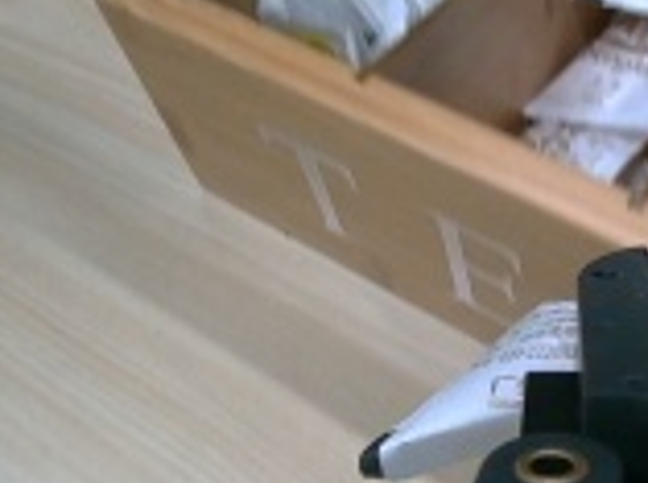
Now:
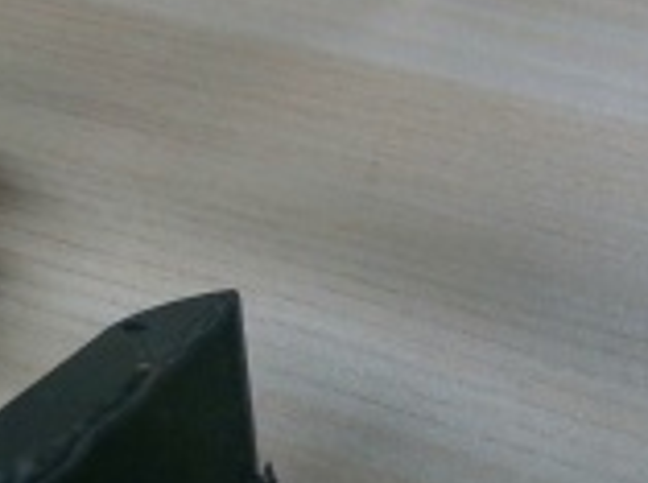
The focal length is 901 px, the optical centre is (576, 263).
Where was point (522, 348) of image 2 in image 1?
out of view
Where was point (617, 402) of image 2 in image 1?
out of view
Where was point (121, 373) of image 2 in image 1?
on the gripper
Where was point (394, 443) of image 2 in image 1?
out of view
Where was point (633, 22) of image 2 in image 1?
out of view
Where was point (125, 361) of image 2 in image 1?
on the gripper
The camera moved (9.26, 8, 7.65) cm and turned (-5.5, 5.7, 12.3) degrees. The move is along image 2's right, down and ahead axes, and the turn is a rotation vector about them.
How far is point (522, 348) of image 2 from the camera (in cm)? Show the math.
Same point in image 1: out of view, so can't triangulate
Depth by eye: about 10.8 cm
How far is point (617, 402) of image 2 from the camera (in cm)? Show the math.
Same point in image 1: out of view, so can't triangulate
Depth by eye: about 10.4 cm
